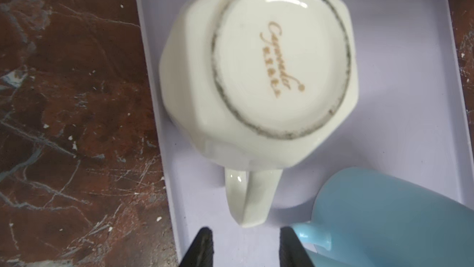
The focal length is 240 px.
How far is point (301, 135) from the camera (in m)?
0.076
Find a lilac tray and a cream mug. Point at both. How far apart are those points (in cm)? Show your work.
Lilac tray: pixel (403, 134), depth ≈ 22.4 cm
Cream mug: pixel (258, 68), depth ≈ 7.5 cm
Difference across the image ≈ 14.6 cm
Depth difference = 22.4 − 7.5 = 14.9 cm
Total distance = √(difference across the image² + depth difference²) = √(14.6² + 14.9²) = 20.9 cm
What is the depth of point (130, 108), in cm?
16.8
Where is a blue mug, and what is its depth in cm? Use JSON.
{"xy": [410, 250], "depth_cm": 12.4}
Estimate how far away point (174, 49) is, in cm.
7.8
